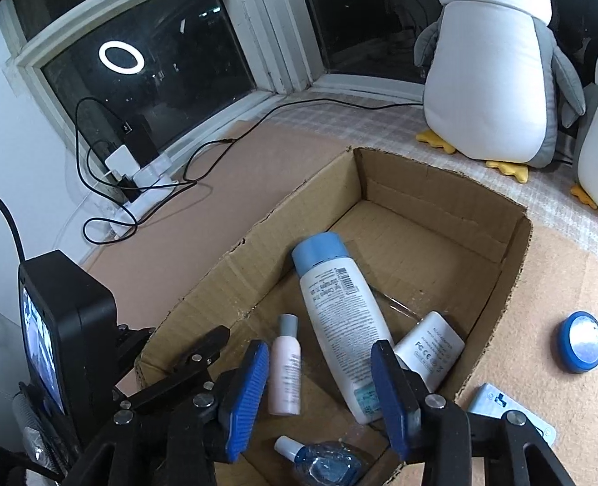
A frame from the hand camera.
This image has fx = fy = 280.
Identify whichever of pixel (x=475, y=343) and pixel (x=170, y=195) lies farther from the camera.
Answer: pixel (x=170, y=195)
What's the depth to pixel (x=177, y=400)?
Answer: ~14.2cm
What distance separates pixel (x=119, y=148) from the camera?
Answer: ~36.9cm
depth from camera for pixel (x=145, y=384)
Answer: ~15.4cm
